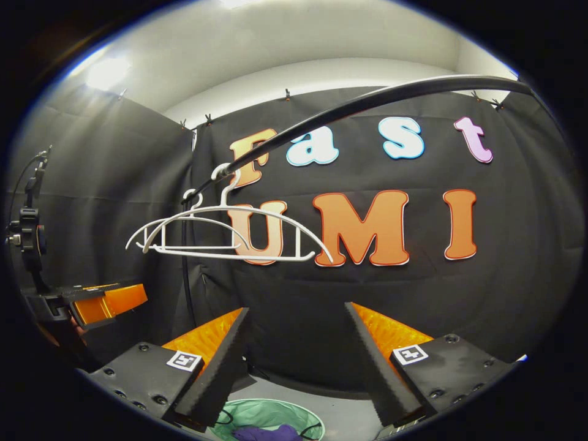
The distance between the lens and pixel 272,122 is 94.7 cm.
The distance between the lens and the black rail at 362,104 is 18.2 cm.
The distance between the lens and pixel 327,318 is 79.8 cm.
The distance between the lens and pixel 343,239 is 77.6 cm.
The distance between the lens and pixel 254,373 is 90.9 cm.
